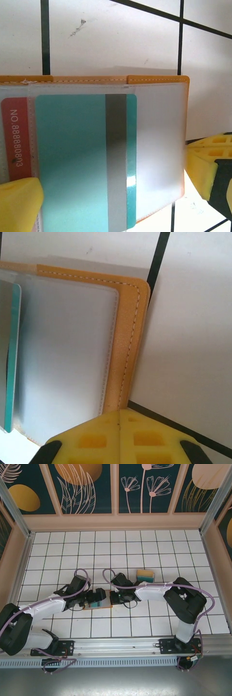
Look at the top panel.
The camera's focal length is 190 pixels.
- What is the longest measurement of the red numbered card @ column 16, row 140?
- I'd say 3.7 cm.
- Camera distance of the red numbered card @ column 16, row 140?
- Somewhere near 8.5 cm.
